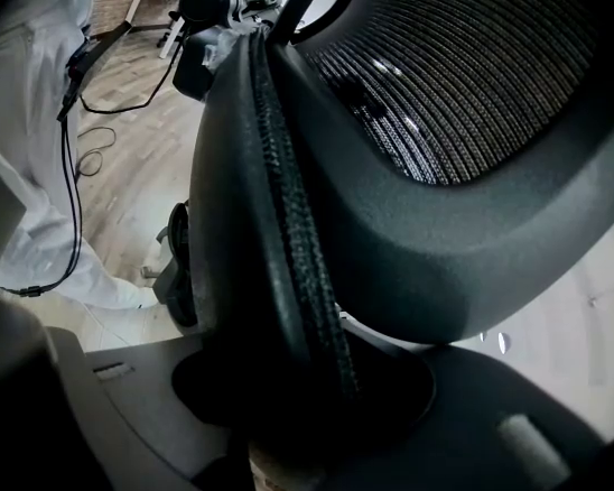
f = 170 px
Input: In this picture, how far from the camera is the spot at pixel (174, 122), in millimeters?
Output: 964mm
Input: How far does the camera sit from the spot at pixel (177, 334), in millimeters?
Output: 696mm
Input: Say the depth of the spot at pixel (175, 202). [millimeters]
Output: 885mm
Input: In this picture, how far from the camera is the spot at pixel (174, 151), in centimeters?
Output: 93.4cm
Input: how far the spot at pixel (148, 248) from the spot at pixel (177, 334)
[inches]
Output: 19.2in
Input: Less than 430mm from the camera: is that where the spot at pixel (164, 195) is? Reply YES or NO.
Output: NO
